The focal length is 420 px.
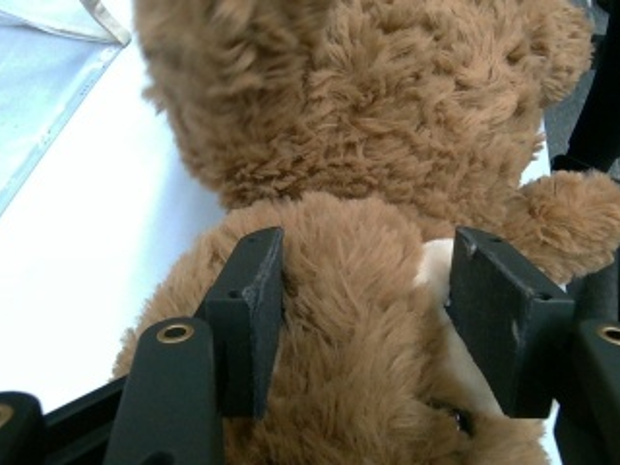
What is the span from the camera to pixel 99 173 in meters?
0.241

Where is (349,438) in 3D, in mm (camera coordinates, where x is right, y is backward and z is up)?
(7, -76, -38)

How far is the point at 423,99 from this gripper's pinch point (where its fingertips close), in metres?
0.054

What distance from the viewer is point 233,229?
108 millimetres

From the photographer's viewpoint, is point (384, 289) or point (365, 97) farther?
point (365, 97)

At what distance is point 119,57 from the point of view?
284 millimetres

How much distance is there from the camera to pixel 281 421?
80 mm

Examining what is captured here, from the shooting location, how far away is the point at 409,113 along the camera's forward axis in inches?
5.02

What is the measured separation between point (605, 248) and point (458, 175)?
0.080 metres

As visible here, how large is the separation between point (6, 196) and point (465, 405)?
0.830 feet

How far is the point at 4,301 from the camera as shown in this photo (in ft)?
0.682

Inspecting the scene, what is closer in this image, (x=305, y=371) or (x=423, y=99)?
(x=305, y=371)

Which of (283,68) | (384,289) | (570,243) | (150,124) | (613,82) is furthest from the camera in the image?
(613,82)

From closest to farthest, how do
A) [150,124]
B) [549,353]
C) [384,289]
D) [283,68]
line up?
[549,353], [384,289], [283,68], [150,124]

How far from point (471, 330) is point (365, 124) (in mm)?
69

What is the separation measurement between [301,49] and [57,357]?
0.174m

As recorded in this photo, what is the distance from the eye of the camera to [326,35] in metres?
0.121

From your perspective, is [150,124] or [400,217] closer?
[400,217]

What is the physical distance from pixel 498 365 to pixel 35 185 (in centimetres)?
25.2

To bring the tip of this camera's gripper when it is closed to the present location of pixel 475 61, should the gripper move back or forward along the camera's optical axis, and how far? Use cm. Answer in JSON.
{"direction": "forward", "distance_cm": 2.0}

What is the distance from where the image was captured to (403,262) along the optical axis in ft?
0.320

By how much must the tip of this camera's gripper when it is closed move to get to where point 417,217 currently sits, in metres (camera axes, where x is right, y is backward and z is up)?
(0.017, -0.014, 0.012)

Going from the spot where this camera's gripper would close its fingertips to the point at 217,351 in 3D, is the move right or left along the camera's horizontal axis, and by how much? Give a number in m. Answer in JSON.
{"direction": "left", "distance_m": 0.030}

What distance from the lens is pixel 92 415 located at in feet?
0.203

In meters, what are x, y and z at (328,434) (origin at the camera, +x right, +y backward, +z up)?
(0.003, -0.077, -0.037)

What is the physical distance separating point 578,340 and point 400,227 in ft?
0.162

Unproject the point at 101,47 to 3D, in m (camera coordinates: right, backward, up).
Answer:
(-0.139, -0.287, 0.124)
